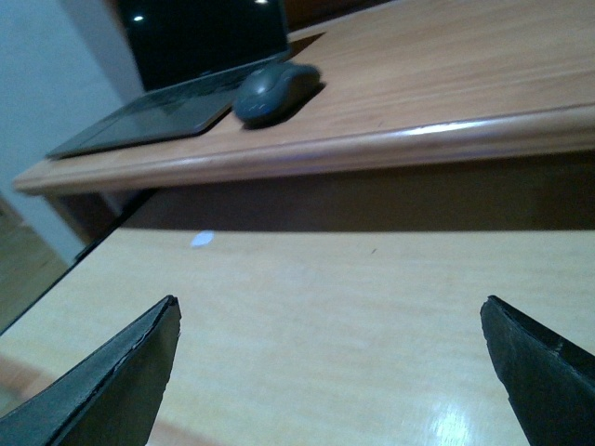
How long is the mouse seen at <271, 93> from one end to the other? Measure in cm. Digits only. 7.7
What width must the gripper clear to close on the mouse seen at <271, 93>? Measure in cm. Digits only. 4.6
